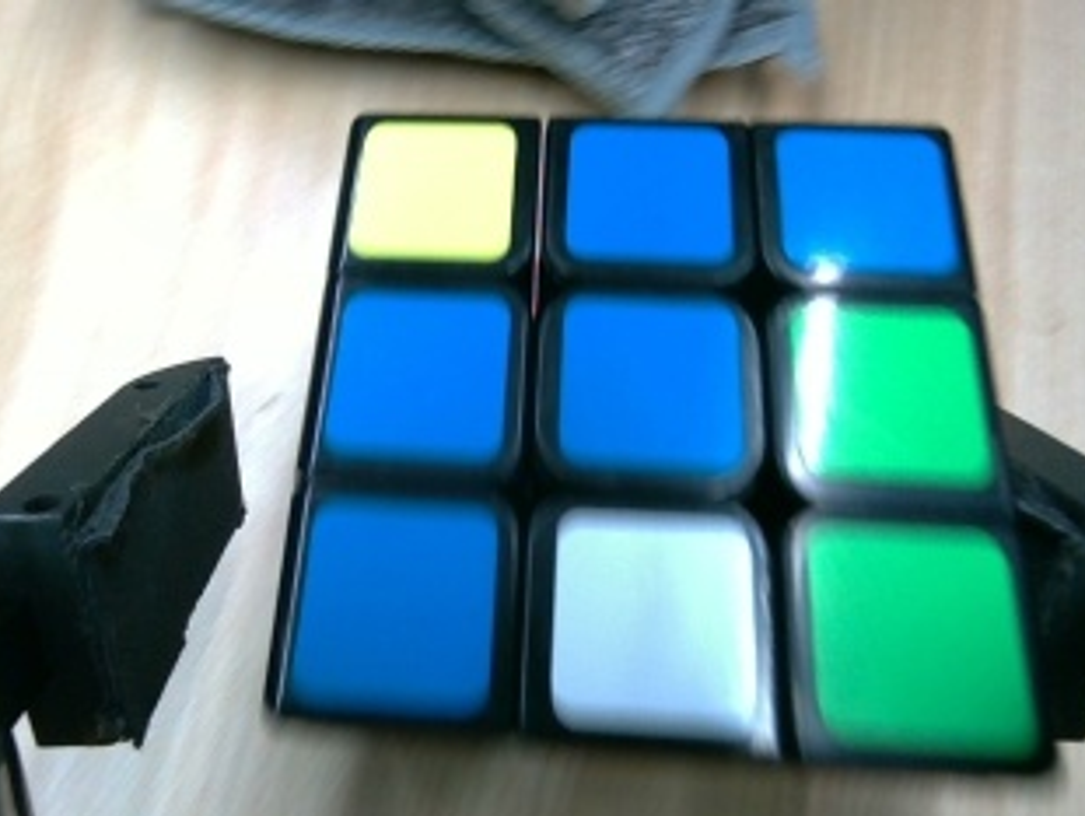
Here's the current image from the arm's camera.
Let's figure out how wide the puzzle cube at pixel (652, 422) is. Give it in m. 0.050 metres.
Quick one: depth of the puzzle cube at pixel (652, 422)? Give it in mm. 56 millimetres.
